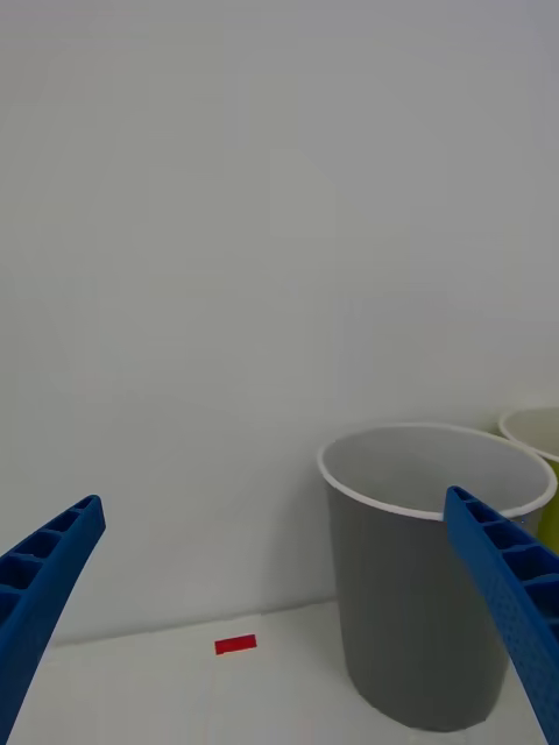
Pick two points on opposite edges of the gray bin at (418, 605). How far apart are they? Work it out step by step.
Physical span ≈ 28.6 cm
Edge pixels: (373, 706), (449, 426)
Apparent span = √((449 − 373)² + (706 − 426)²) = 290 px
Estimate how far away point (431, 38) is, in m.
0.448
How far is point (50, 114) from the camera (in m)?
0.396
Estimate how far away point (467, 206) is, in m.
0.494
